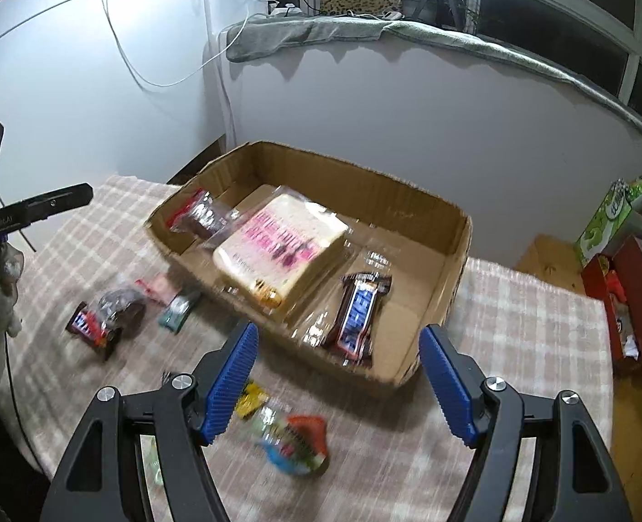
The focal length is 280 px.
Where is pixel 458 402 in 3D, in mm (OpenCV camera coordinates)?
(41, 43, 69)

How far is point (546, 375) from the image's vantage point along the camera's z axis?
0.576 ft

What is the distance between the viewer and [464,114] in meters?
0.49

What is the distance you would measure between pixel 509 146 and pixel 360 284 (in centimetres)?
55.7

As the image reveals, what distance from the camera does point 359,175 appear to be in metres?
0.27

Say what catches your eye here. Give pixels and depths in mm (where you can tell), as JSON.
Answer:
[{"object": "tablecloth", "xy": [516, 330], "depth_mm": 208}, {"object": "green carton", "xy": [608, 221]}, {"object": "colourful candy bag", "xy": [294, 439], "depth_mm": 156}, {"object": "teal packet", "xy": [180, 310], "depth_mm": 234}, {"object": "red box", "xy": [630, 294]}, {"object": "pink packet", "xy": [157, 286], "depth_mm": 252}]

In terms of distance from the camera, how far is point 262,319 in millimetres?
162

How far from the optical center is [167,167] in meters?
0.60

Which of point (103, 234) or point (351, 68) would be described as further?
point (351, 68)

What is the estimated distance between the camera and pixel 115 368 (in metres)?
0.20

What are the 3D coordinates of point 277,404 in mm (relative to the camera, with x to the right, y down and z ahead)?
(-33, 106, 187)

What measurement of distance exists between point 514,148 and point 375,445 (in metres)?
0.65

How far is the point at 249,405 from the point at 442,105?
62.8 cm

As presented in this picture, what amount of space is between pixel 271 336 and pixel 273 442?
0.07 m

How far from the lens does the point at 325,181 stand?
291 millimetres

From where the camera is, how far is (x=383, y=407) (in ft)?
0.60

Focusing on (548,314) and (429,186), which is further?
(429,186)

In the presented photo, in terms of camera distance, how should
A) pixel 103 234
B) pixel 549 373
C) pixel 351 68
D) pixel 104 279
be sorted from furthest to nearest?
1. pixel 351 68
2. pixel 103 234
3. pixel 104 279
4. pixel 549 373
